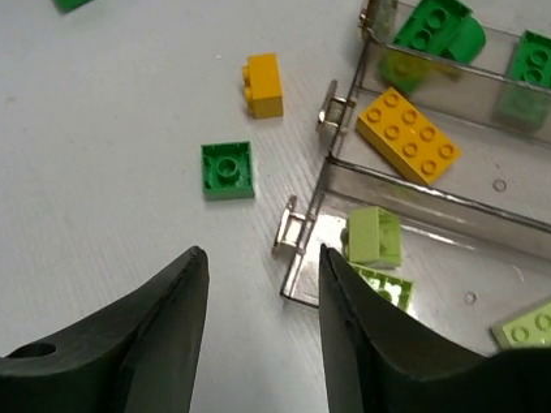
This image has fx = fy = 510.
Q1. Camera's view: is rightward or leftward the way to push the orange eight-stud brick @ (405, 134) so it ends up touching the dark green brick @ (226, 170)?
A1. Leftward

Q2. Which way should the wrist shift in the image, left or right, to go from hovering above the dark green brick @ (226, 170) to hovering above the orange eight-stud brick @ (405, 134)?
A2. Right

